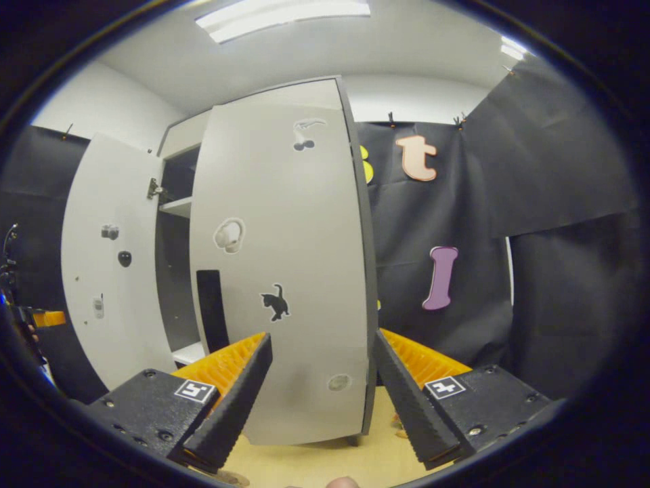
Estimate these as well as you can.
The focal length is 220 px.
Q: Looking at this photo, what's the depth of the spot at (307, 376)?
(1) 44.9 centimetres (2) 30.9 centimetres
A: (2)
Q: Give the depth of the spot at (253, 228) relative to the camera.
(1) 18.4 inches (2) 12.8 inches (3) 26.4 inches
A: (2)
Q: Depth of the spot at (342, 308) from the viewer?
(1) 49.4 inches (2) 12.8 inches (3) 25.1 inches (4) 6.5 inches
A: (2)
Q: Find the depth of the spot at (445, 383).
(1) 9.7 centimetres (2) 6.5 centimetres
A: (2)
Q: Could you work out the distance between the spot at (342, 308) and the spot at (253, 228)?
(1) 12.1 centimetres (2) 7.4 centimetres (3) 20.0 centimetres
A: (3)
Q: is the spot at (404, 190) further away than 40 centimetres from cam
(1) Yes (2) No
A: (1)
